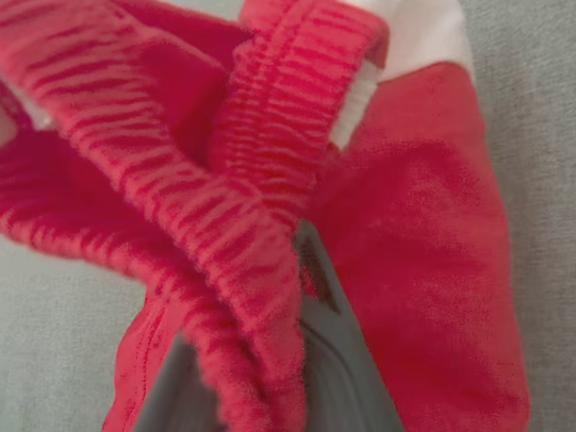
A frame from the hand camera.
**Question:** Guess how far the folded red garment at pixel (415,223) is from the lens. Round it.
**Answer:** roughly 14 cm

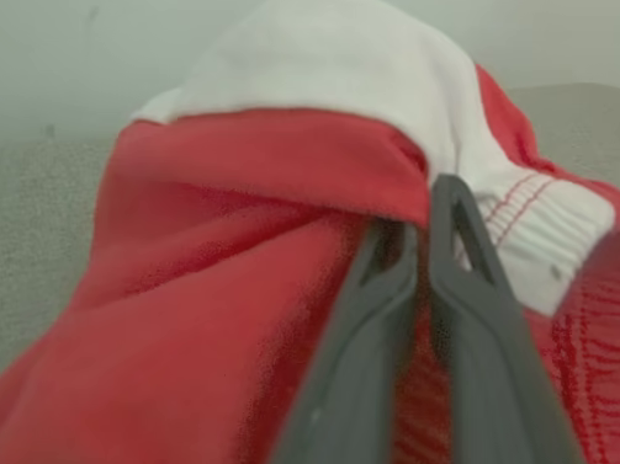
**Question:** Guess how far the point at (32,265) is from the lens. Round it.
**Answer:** roughly 26 cm

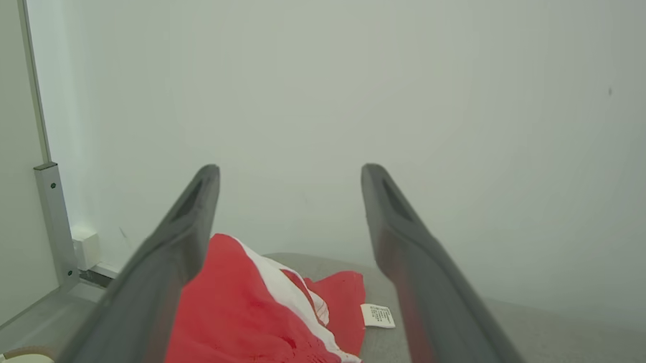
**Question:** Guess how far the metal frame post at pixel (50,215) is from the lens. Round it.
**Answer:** roughly 74 cm

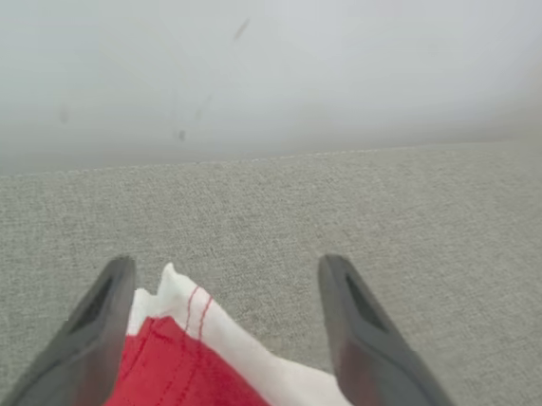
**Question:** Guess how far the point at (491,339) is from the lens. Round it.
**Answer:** roughly 21 cm

